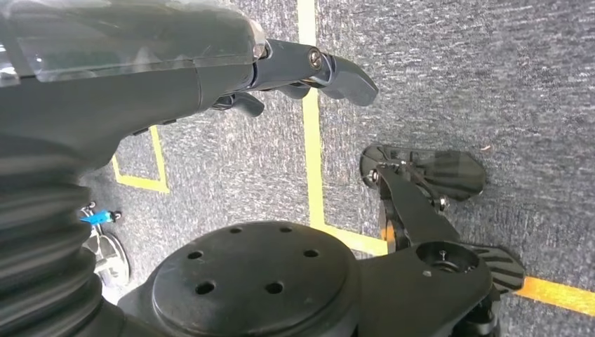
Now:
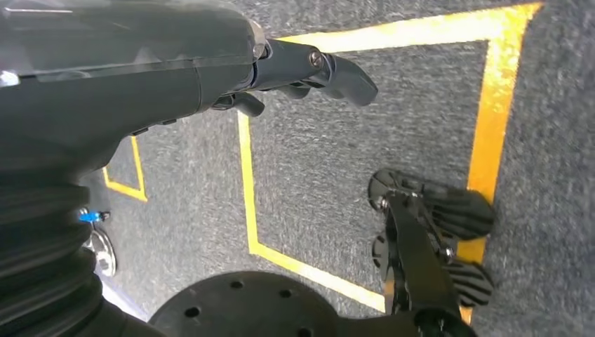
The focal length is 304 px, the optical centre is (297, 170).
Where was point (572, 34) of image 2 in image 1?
out of view
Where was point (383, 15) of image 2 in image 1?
out of view
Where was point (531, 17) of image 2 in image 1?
out of view
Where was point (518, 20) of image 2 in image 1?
out of view
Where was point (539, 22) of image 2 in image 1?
out of view
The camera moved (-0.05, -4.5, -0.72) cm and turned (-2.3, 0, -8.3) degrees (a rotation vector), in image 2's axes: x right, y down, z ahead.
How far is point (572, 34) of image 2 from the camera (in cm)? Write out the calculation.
Match in image 1: out of view, so can't triangulate
Depth: about 38.4 cm
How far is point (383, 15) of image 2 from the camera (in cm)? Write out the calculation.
Match in image 1: out of view, so can't triangulate
Depth: about 51.4 cm
